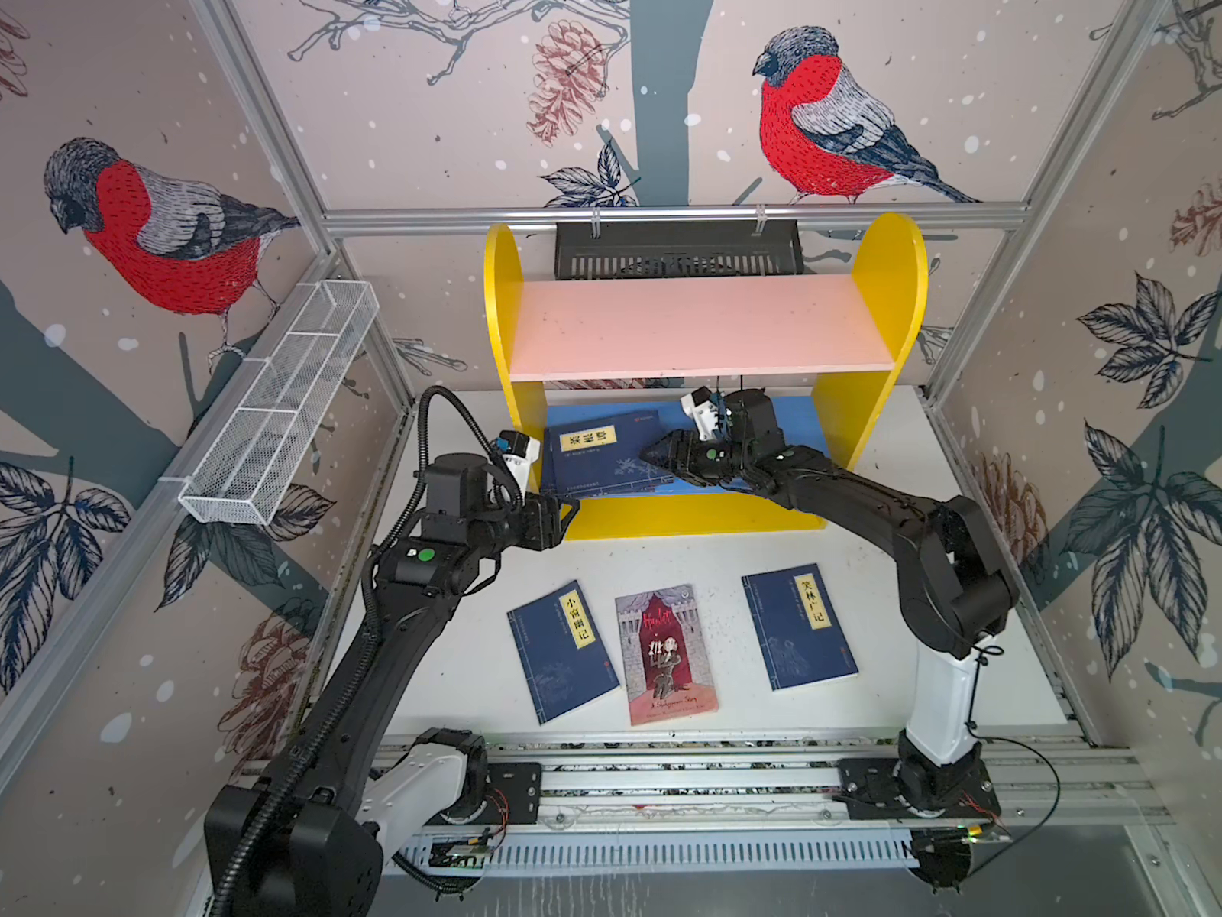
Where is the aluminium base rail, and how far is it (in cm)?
(768, 784), 76.1 cm
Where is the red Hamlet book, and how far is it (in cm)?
(667, 674), 83.9 cm
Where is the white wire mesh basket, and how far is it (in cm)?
(241, 479), 70.5 cm
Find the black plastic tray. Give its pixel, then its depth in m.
(604, 255), 0.955 m
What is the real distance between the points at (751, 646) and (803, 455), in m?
0.343
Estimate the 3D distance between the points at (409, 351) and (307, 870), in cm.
97.8
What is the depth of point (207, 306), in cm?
72.9
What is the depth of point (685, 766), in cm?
77.8
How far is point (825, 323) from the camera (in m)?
0.760
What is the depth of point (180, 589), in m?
0.681
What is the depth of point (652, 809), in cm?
73.4
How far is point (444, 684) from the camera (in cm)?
84.5
